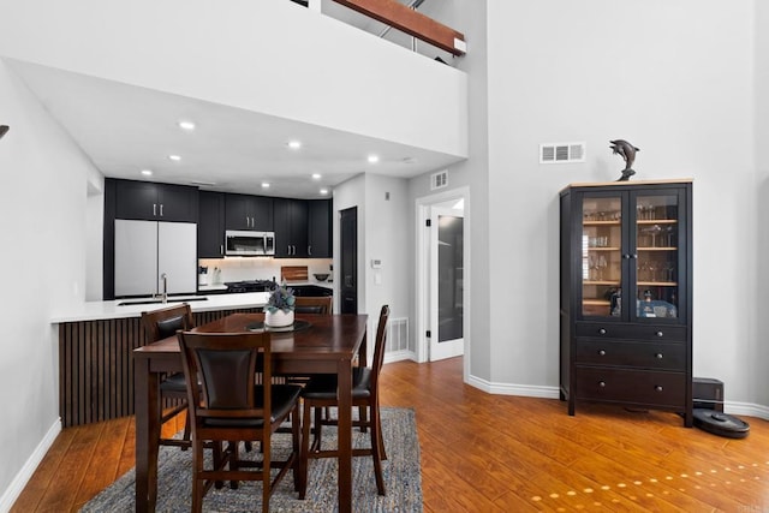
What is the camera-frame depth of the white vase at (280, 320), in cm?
238.5
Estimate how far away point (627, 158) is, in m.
3.088
